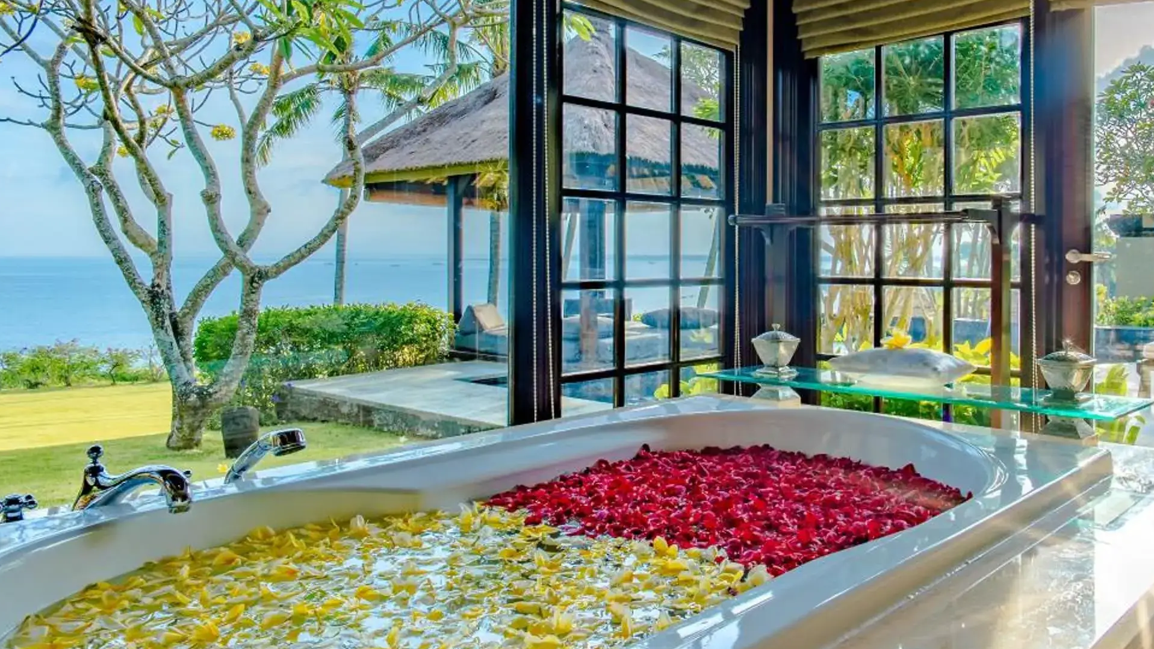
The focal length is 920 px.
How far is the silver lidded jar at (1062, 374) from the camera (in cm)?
254.1
